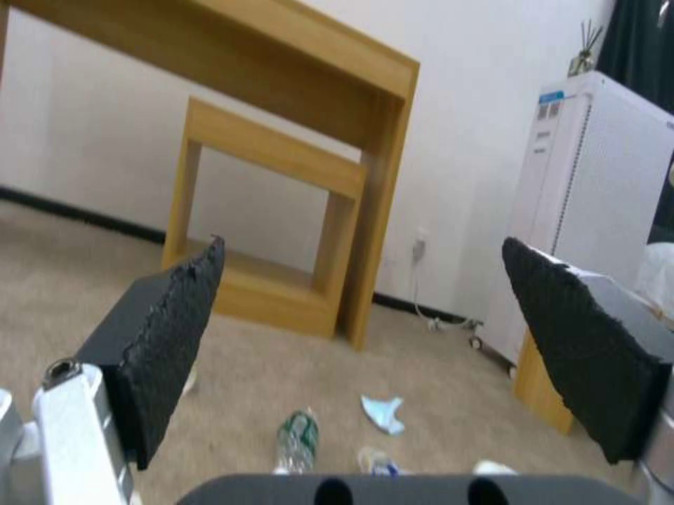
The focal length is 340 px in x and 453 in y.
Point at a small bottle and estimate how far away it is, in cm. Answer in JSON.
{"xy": [298, 433], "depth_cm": 64.8}
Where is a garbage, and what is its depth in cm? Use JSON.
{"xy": [380, 411], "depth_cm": 87.6}
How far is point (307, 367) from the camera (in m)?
1.010
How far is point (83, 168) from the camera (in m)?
1.529
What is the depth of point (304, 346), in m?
1.131
